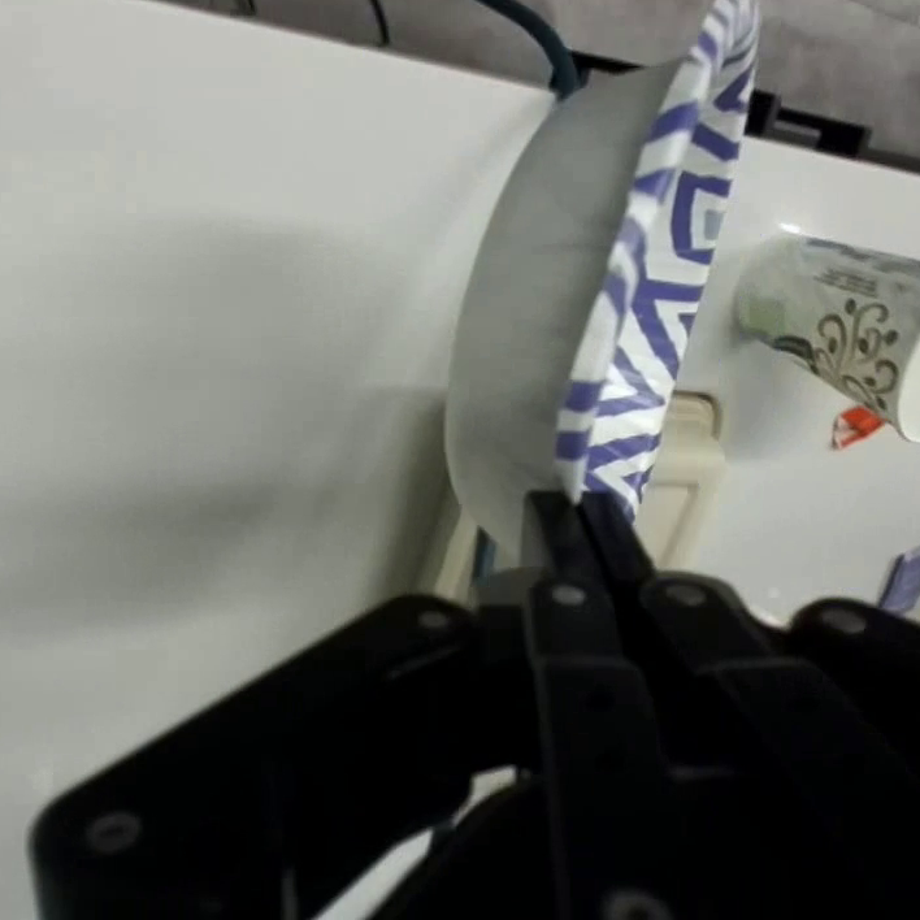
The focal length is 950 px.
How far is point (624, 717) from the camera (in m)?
0.094
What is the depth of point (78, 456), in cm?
36.2
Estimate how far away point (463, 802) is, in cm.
12.3
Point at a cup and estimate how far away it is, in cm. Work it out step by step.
Location: (897, 324)
Opposite edges: (858, 403), (887, 253)
Span in the image = √((887 - 858)² + (403 - 253)²) = 153 px
Physical span ≈ 7.5 cm
Distance from the camera = focal length × physical span / span in the image = 950 × 7.5 / 153 = 46.6 cm
